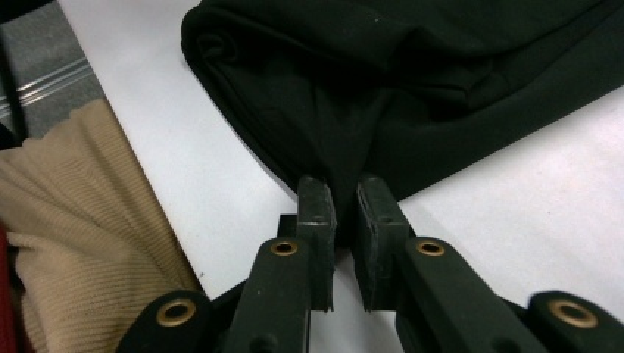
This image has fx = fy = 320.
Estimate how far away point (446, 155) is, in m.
0.103
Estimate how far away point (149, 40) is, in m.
0.164
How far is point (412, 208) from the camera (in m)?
0.108
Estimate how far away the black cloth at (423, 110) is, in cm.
11.6
